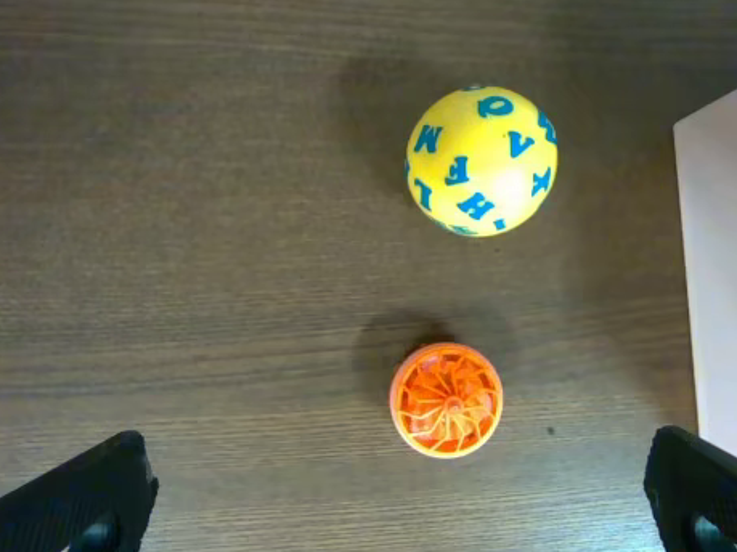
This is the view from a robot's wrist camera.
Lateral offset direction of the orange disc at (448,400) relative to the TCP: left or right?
Right.
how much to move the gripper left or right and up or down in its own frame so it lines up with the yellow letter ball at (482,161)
It's 3.1 cm right and 2.2 cm up in the gripper's frame.
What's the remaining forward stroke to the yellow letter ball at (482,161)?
I'd say 13.3 cm.
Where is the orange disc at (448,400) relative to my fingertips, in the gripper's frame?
Using the gripper's own axes, the move from the fingertips to the orange disc at (448,400) is 2.0 cm right, 8.0 cm down and 11.3 cm forward.
